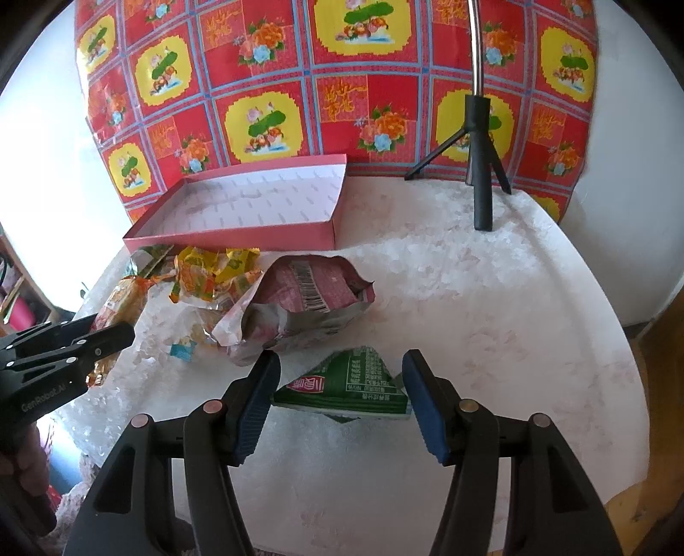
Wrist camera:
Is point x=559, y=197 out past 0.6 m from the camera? no
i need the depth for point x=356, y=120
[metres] Its depth is about 0.294 m.
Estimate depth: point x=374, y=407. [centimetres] It's 10.5 cm away.
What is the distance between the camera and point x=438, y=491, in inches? 4.0 in, roughly.
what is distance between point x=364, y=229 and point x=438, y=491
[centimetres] approx 23.1 cm
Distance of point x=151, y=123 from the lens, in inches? I'd estimate 10.9 in.
